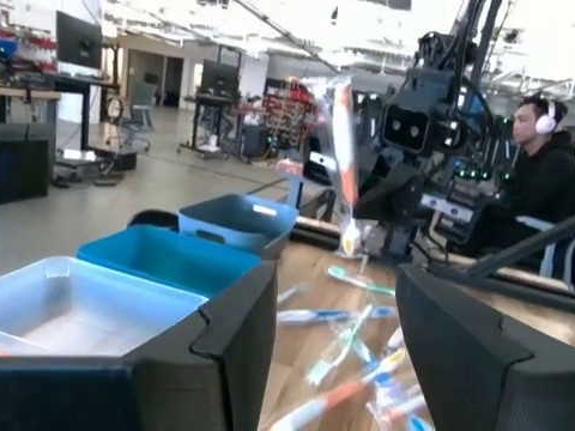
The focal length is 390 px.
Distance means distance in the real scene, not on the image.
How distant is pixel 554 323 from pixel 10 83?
3982 millimetres

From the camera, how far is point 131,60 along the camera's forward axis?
5.040m

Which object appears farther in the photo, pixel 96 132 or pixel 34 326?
pixel 96 132

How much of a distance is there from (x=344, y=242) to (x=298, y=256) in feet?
1.287

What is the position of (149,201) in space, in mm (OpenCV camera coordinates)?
(-1318, -131, 3754)

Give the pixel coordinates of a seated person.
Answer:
[545,162]

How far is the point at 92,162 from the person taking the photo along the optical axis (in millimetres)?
4084

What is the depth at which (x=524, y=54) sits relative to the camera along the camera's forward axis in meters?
4.091

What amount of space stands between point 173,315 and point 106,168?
4.270 m

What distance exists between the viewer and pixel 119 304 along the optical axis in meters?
0.408

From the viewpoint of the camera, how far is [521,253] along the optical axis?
687mm

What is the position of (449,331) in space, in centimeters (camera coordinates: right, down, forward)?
(3.1, 2.2, 7.3)

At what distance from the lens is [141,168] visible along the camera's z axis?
4.940m

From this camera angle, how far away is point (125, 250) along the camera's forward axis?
0.521 metres

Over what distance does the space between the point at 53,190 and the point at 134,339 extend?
12.455 ft

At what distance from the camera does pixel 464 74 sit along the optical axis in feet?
1.329

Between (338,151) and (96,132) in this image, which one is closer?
(338,151)

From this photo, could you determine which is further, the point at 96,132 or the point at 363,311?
the point at 96,132
